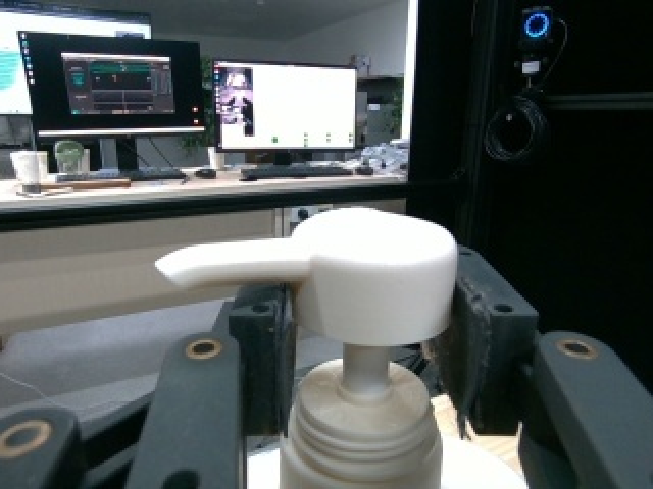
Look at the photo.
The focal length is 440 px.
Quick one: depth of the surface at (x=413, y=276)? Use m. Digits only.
0.082
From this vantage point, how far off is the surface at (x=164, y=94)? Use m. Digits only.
1.698
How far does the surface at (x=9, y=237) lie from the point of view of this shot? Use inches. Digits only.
50.2
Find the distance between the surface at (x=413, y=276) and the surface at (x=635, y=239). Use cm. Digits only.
121.7
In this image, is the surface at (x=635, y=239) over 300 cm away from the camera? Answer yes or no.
No
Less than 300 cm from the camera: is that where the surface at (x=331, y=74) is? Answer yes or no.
Yes
